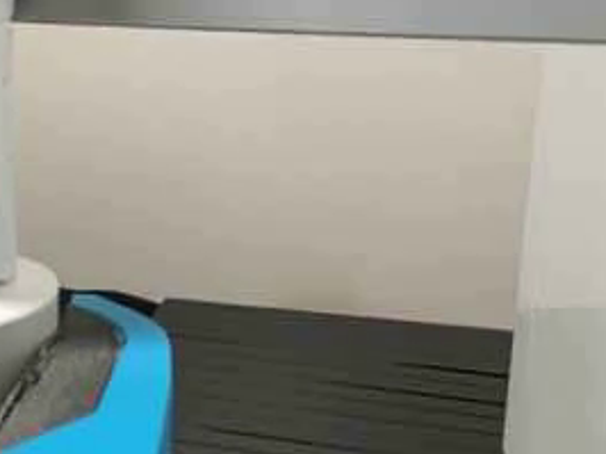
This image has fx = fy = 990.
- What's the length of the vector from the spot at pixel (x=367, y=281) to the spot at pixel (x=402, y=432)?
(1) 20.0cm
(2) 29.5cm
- 2
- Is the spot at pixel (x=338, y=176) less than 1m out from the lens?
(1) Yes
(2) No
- 1
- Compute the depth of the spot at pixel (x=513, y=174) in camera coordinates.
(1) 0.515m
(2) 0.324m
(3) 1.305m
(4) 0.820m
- 4
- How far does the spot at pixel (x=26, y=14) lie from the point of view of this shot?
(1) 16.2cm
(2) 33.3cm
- 1
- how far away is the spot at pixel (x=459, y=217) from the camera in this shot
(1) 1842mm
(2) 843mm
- 2
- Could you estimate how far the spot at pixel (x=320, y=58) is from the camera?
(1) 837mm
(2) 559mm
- 1
